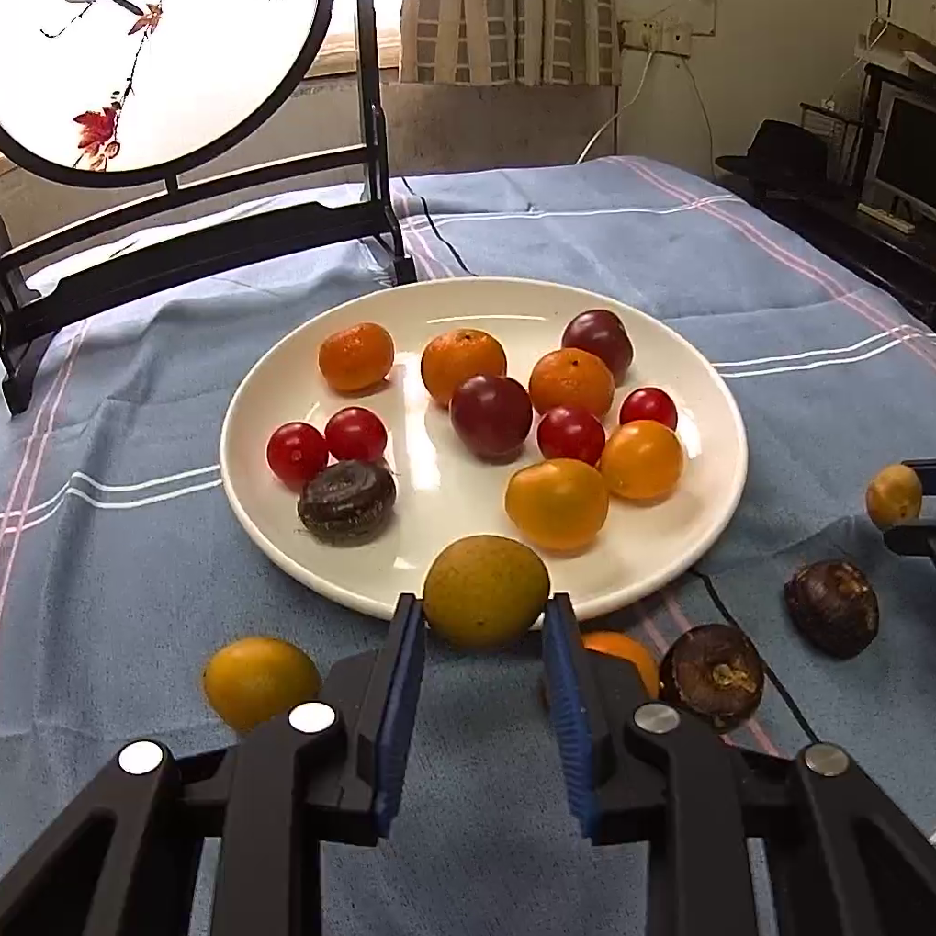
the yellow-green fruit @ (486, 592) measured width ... 27 mm
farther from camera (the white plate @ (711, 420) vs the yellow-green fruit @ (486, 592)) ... the white plate
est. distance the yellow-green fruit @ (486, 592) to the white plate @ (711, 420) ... 204 mm
